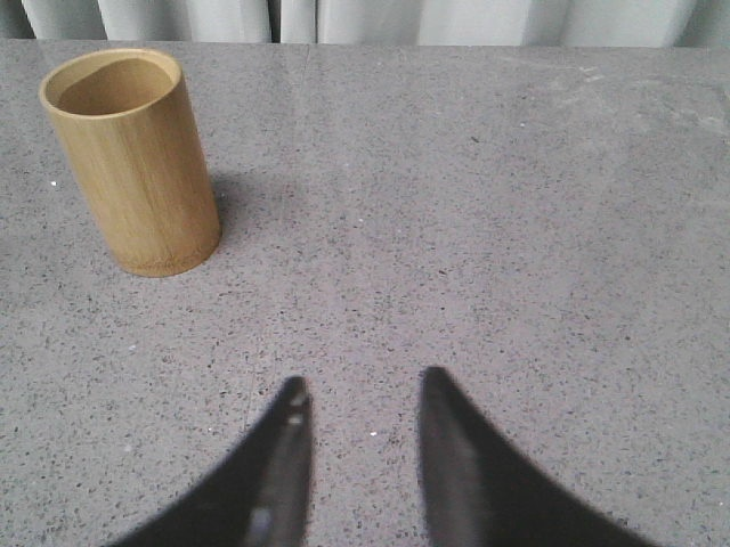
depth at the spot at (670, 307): 381mm
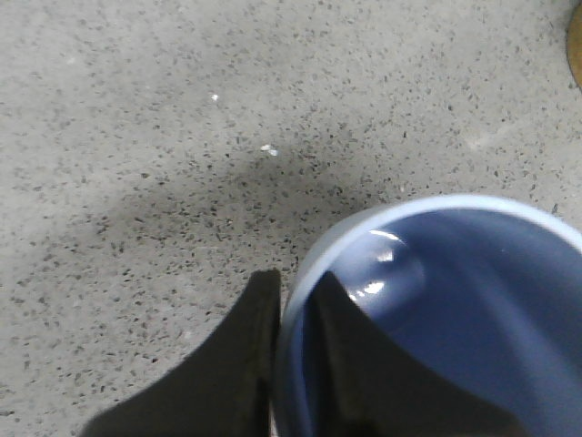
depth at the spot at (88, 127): 216mm
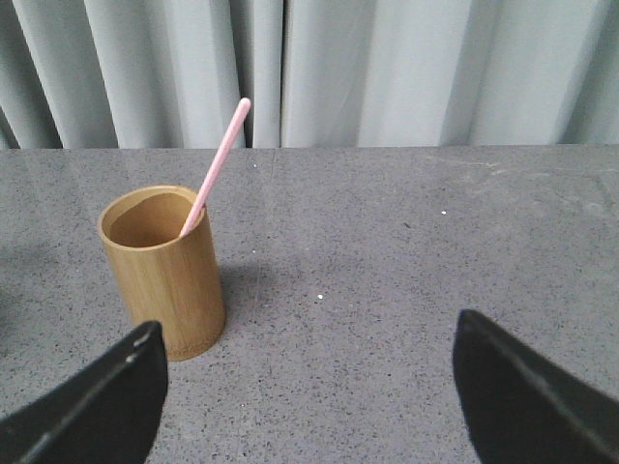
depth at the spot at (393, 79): 678mm
